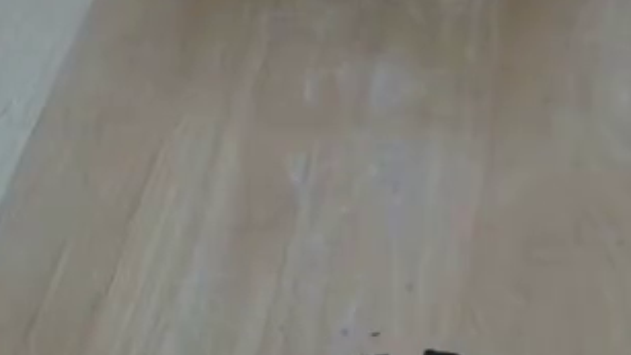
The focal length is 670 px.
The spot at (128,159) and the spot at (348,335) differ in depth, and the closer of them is the spot at (348,335).
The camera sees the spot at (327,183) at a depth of 18.0 cm.
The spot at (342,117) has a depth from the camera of 19.0 cm.
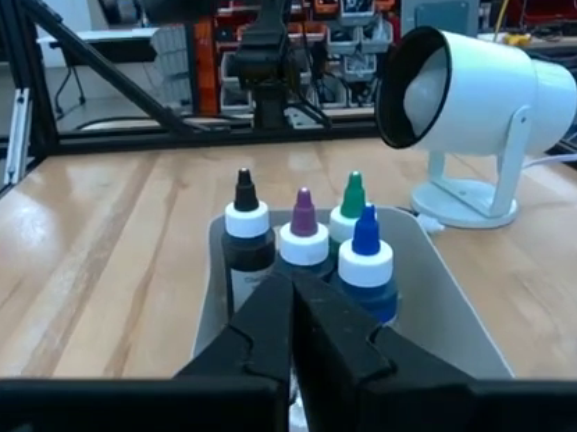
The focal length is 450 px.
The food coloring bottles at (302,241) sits 24.7 cm from the camera.
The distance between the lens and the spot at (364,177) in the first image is 17.8 cm.
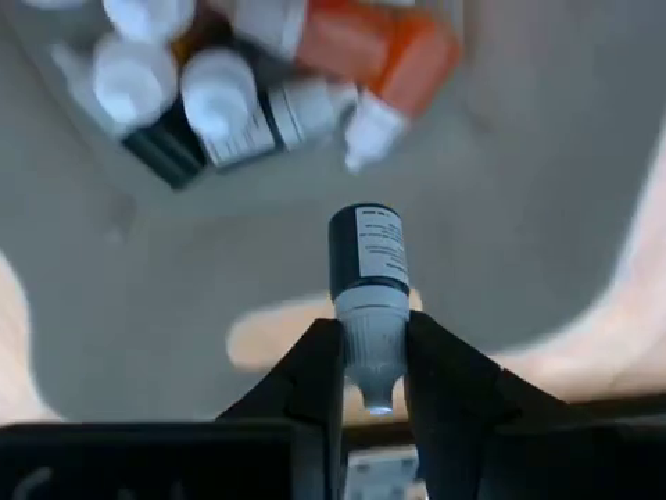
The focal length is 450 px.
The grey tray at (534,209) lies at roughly 19.1 cm from the camera.
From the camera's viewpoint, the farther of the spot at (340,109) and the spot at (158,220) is the spot at (158,220).
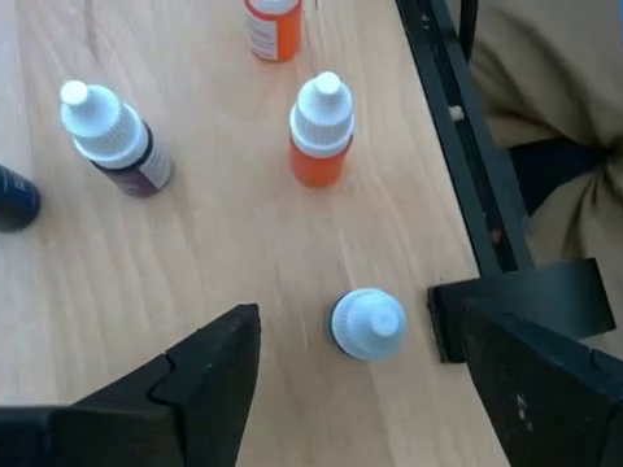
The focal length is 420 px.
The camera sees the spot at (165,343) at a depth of 13.0 cm.
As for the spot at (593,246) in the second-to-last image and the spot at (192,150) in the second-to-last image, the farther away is the spot at (593,246) in the second-to-last image.
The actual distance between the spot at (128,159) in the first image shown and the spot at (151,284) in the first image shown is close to 4.2 cm.
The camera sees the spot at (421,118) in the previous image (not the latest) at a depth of 15.1 cm.
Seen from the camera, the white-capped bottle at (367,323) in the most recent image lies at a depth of 9.3 cm.
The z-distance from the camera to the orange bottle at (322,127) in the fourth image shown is 10.7 cm.
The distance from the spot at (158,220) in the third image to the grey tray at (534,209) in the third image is 15.2 cm.
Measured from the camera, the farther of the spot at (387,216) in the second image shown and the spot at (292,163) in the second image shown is the spot at (292,163) in the second image shown.
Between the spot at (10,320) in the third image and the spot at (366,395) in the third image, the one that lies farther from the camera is the spot at (10,320) in the third image.
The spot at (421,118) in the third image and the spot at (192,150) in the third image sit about 7.5 cm from each other.
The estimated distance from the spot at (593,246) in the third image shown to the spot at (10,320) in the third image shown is 26.7 cm.
